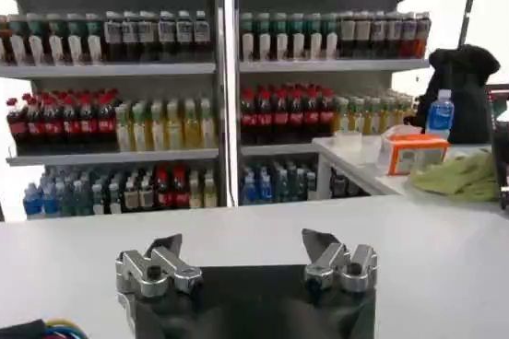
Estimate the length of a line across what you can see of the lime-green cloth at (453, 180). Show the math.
Actual size ≈ 9.1 cm
Opposite edges: (449, 159), (457, 199)
Apparent size = sqrt((457 - 449)^2 + (199 - 159)^2) = 41 px
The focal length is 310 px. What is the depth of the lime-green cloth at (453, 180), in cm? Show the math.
Depth = focal length * actual size / apparent size = 310 * 9.1 / 41 = 68.8 cm
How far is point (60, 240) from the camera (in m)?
0.510
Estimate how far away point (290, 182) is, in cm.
144.5
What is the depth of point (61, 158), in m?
1.274
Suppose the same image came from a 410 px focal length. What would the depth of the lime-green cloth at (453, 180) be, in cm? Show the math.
Depth = focal length * actual size / apparent size = 410 * 9.1 / 41 = 91.0 cm
